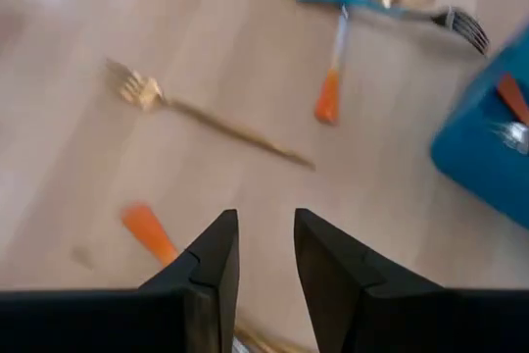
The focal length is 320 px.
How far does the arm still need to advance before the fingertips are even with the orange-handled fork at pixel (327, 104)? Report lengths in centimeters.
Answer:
17.1cm.
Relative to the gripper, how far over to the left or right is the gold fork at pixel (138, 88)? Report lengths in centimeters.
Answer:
Left by 8.9cm.
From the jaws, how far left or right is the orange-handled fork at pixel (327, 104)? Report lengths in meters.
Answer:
Right by 0.068m.
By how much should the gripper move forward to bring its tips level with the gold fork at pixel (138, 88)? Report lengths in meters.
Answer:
0.183m.
